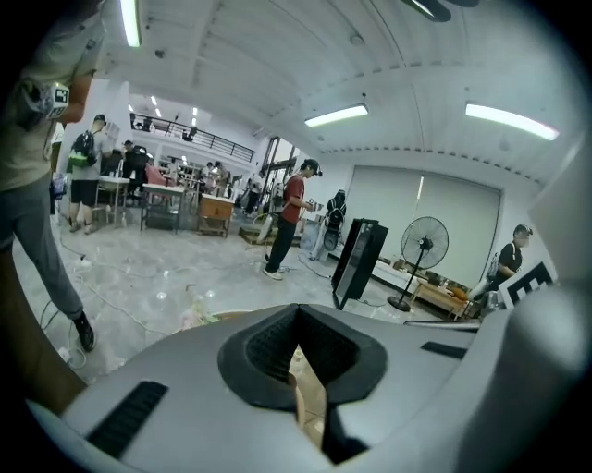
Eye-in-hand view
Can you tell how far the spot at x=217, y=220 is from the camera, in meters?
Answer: 2.764
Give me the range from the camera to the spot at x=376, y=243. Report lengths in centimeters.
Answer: 157.5
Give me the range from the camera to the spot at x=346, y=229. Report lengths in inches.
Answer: 143.2
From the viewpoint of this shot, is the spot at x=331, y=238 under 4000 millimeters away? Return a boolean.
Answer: True
